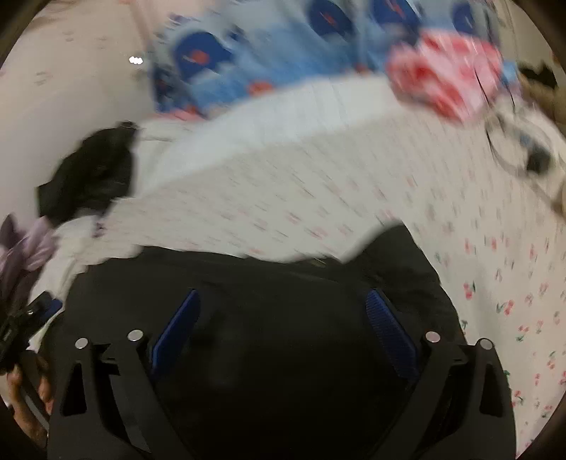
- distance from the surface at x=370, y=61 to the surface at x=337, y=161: 24.8in.
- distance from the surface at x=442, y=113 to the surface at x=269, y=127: 19.6in.
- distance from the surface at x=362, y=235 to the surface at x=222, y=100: 36.3in.
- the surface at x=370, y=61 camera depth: 23.5in.
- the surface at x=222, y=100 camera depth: 33.0in.
